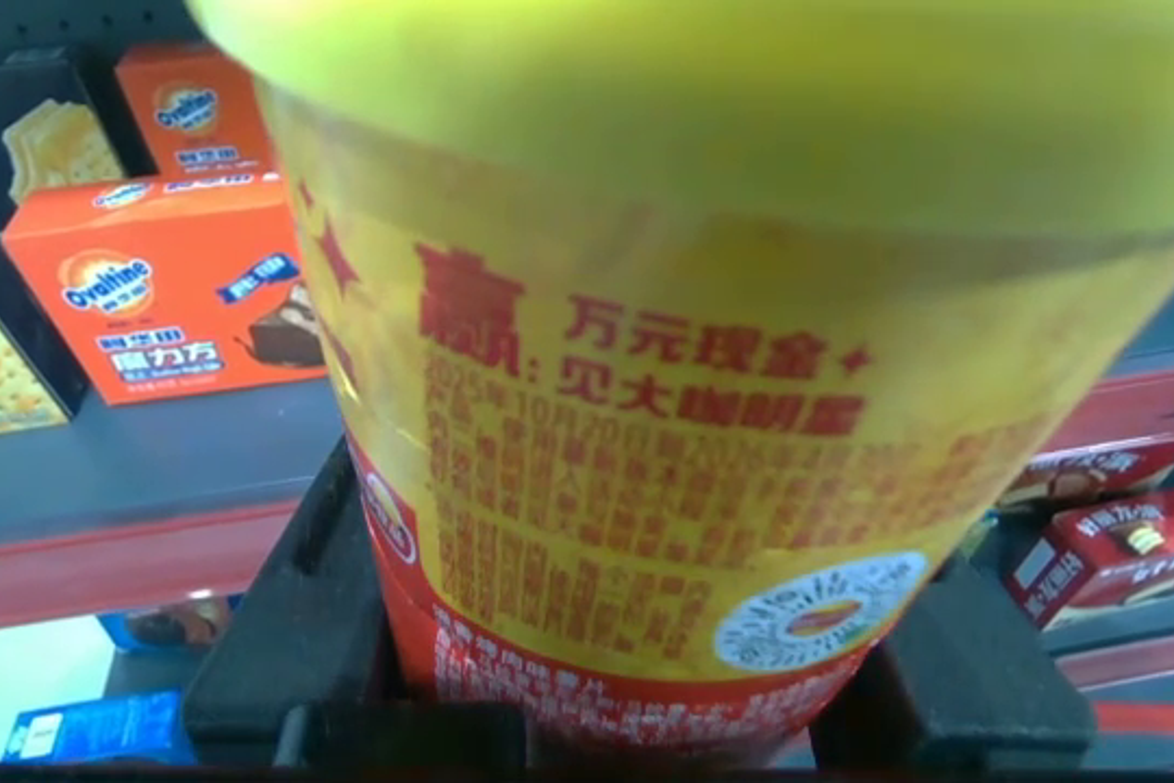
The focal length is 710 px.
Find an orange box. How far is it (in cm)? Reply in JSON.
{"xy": [157, 259], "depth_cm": 30.0}
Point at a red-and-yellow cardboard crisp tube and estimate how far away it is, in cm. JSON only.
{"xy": [746, 251], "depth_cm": 3.7}
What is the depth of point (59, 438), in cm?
33.8
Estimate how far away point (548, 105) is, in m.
0.035
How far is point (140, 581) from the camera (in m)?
0.320
